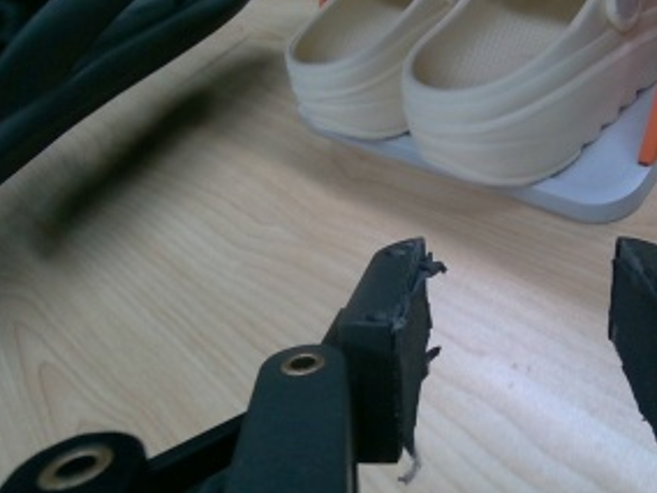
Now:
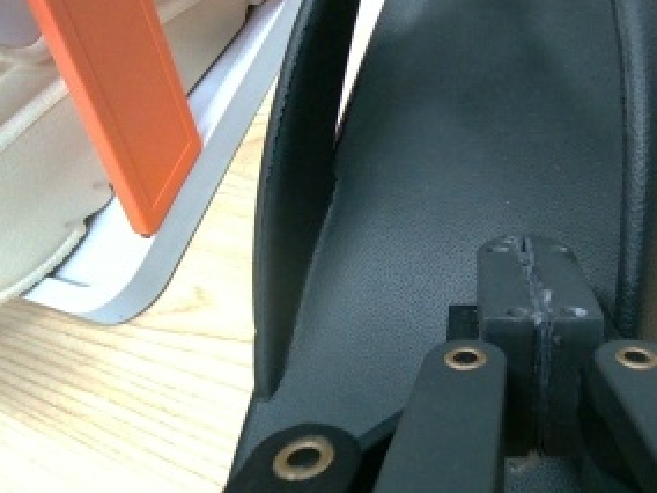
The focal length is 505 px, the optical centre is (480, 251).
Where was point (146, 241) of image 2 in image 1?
[644, 169]
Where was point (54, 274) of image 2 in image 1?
[555, 176]
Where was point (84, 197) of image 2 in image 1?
[593, 130]
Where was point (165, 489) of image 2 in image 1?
out of view
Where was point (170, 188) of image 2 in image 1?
out of view
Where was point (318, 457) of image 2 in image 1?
on the gripper
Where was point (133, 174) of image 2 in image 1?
out of view
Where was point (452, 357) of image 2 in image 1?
on the gripper
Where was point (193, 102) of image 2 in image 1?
out of view
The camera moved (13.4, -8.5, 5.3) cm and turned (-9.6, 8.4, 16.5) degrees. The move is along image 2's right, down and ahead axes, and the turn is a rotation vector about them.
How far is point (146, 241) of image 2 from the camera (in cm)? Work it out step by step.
In image 1: (644, 169)
Lens distortion: small
Corrected for the turn = (644, 169) rotated by (9.6, -8.4, -16.5) degrees = (530, 50)
Disparity in x = 530 - 146 = 384 px
Pixels from centre = 530 - 480 = 50 px
Depth = (focal length * move right - pixels from centre * move ahead) / disparity = (505 * 13.4 - 50 * 5.3) / 384 = (6767 - 265) / 384 = 6502 / 384 = 16.9 cm
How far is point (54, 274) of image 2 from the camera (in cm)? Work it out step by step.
In image 1: (555, 176)
Lens distortion: small
Corrected for the turn = (555, 176) rotated by (9.6, -8.4, -16.5) degrees = (445, 80)
Disparity in x = 445 - 54 = 391 px
Pixels from centre = 445 - 480 = -35 px
Depth = (focal length * move right - pixels from centre * move ahead) / disparity = (505 * 13.4 - (-35) * 5.3) / 391 = (6767 - (-185.5)) / 391 = 6952.5 / 391 = 17.8 cm
